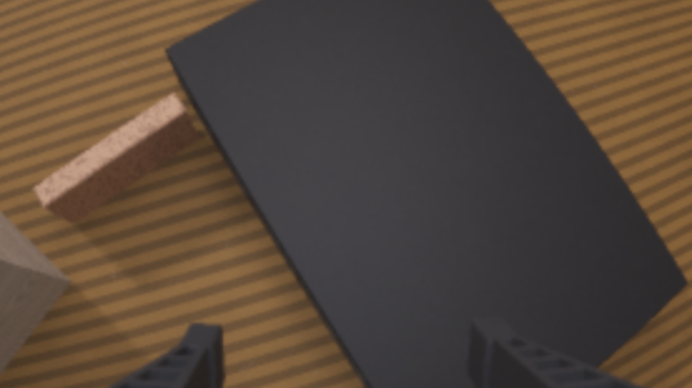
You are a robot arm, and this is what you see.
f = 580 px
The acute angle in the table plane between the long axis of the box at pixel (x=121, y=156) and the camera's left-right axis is 37°.
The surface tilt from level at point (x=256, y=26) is 0°.
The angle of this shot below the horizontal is 75°.
